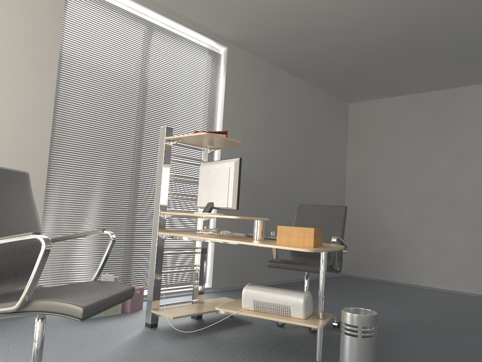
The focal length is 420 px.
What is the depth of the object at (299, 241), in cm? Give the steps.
Opposite edges: (276, 241), (322, 243)
True span ≈ 28.9 cm
Apparent span = √((322 - 276)² + (243 - 241)²) = 46 px
Depth = focal length · true span / apparent span = 420 · 28.9 / 46 = 263.9 cm
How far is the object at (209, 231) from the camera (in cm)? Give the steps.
Opposite edges: (200, 230), (220, 233)
True span ≈ 16.6 cm
Apparent span = √((220 - 200)² + (233 - 230)²) = 20 px
Depth = focal length · true span / apparent span = 420 · 16.6 / 20 = 348.6 cm
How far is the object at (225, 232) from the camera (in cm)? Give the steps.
Opposite edges: (219, 232), (231, 232)
True span ≈ 11.1 cm
Apparent span = 231 - 219 = 12 px
Depth = focal length · true span / apparent span = 420 · 11.1 / 12 = 388.5 cm
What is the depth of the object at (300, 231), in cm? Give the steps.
Opposite edges: (277, 230), (322, 233)
True span ≈ 28.7 cm
Apparent span = √((322 - 277)² + (233 - 230)²) = 45 px
Depth = focal length · true span / apparent span = 420 · 28.7 / 45 = 267.9 cm
